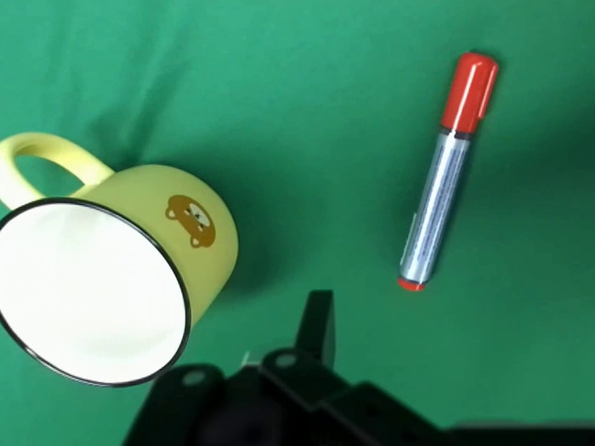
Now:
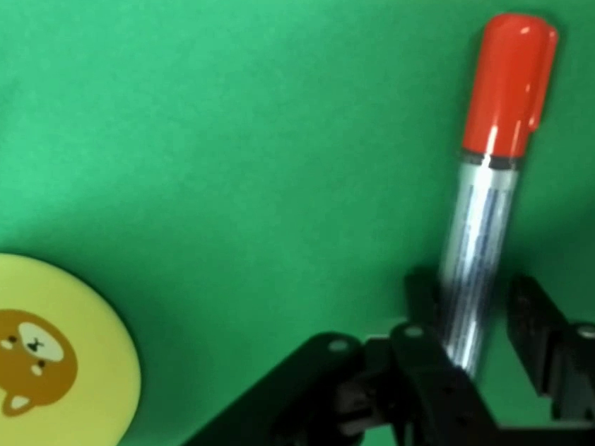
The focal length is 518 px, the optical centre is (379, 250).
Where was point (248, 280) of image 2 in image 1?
[309, 193]
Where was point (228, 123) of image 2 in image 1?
[308, 98]
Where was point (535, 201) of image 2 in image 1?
[482, 159]
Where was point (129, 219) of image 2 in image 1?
[242, 150]
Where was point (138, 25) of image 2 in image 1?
[262, 37]
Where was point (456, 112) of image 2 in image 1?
[440, 103]
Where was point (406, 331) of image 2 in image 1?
on the gripper
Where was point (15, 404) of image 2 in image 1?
[194, 242]
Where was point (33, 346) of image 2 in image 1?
[197, 216]
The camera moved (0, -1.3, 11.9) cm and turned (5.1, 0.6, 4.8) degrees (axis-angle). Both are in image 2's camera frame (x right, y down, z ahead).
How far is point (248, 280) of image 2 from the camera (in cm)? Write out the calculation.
Same point in image 1: (309, 193)
Lens distortion: small
Corrected for the turn = (309, 193) rotated by (-5.1, -0.6, -4.8) degrees = (301, 245)
Disparity in x = 301 − 248 = 53 px
Pixels from centre = 301 − 379 = -78 px
Depth = (focal length × move right − pixels from centre × move ahead) / disparity = (518 × 0 − (-78) × 11.9) / 53 = (0 − (-928.2)) / 53 = 928.2 / 53 = 17.5 cm
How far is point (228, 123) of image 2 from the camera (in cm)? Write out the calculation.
Same point in image 1: (308, 98)
Lens distortion: small
Corrected for the turn = (308, 98) rotated by (-5.1, -0.6, -4.8) degrees = (294, 153)
Disparity in x = 294 − 228 = 66 px
Pixels from centre = 294 − 379 = -85 px
Depth = (focal length × move right − pixels from centre × move ahead) / disparity = (518 × 0 − (-85) × 11.9) / 66 = (0 − (-1011.5)) / 66 = 1011.5 / 66 = 15.3 cm
